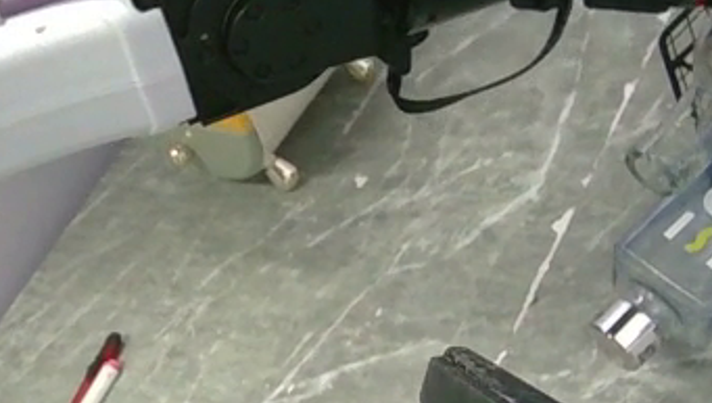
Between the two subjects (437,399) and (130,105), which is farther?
(130,105)

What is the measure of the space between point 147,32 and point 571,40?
1.624 feet

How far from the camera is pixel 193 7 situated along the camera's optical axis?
0.311m

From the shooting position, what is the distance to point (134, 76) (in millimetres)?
316

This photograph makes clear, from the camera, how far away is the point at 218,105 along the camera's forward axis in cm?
33.2

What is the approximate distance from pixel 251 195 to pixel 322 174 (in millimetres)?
69

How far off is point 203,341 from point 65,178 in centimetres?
30.7

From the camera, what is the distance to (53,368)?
0.765 metres

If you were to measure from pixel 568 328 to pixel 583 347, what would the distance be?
0.017 metres

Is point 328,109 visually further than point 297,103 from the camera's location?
Yes

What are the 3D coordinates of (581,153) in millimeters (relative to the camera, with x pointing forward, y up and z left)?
(662, 32, -152)

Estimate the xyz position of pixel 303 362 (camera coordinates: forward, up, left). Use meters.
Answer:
(0.648, -0.115, 0.039)

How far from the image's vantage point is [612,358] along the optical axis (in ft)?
1.640

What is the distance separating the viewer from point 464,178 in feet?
2.285

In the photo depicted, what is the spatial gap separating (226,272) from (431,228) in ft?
0.589

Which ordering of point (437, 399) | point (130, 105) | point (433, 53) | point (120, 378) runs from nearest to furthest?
point (437, 399)
point (130, 105)
point (120, 378)
point (433, 53)

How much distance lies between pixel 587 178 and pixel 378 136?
0.619 ft

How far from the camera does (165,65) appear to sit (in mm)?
317

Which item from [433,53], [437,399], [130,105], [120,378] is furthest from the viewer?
[433,53]

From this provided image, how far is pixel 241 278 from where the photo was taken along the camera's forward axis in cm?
73.3

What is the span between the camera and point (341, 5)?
325 millimetres

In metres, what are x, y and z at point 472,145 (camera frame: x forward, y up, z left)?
(0.716, 0.042, -0.085)

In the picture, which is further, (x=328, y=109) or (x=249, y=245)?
(x=328, y=109)
